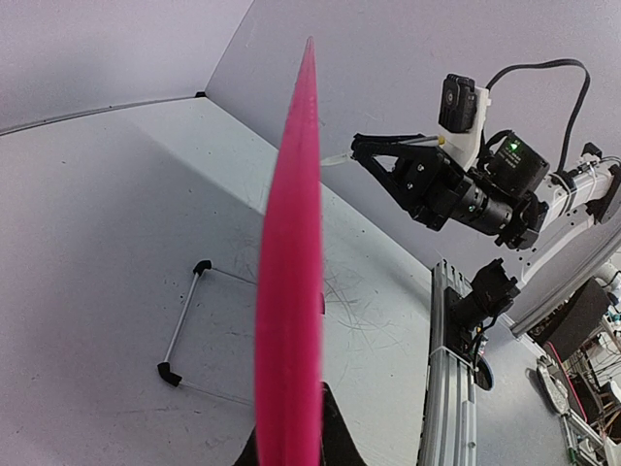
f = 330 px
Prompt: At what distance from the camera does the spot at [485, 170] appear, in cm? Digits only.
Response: 32.1

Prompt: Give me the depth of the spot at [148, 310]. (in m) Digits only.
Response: 0.303

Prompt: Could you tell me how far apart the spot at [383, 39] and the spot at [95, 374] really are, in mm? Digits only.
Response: 746

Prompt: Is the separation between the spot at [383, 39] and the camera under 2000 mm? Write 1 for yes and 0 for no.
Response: 1

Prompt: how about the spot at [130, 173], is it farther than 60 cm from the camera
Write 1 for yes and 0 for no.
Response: 0

